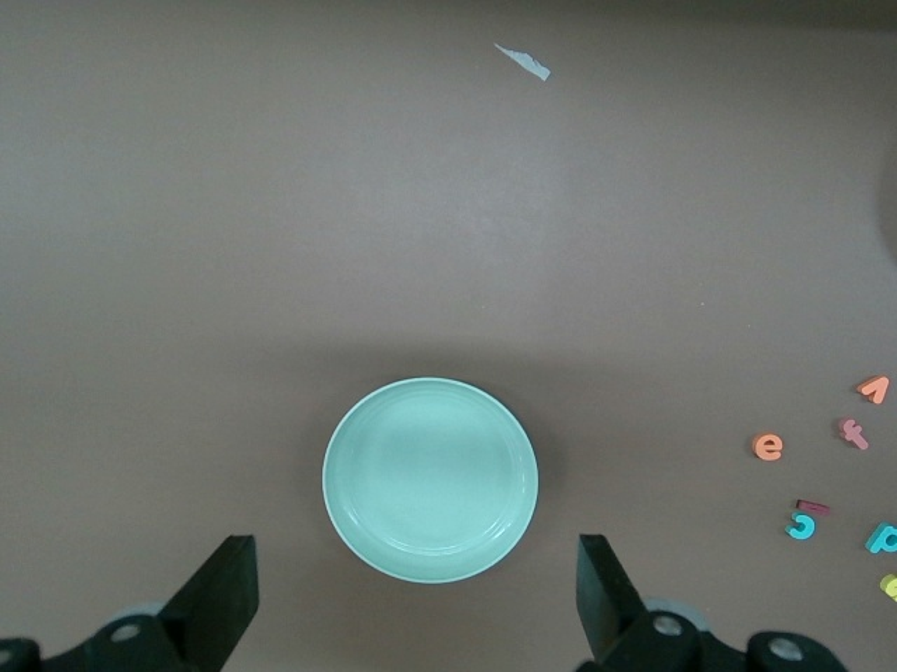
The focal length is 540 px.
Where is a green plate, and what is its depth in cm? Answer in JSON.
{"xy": [430, 475], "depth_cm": 51.8}
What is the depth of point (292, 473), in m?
0.52
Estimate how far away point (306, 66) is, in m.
0.48
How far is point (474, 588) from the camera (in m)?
0.54
